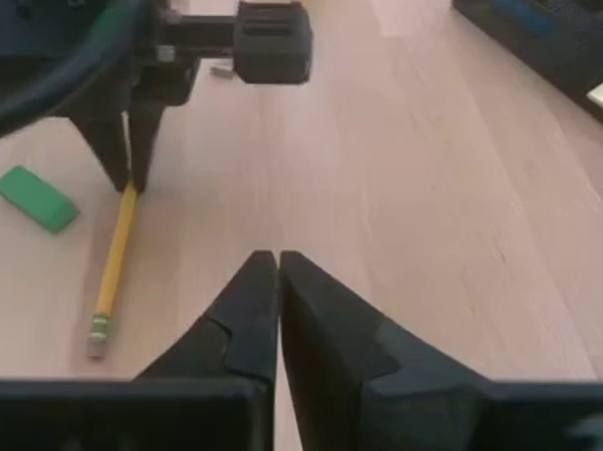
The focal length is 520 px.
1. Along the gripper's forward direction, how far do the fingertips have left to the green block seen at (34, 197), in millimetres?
166
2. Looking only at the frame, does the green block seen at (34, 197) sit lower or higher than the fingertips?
higher
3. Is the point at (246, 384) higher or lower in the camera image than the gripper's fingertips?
lower
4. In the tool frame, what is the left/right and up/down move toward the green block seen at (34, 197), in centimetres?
left 11.9, then down 4.5
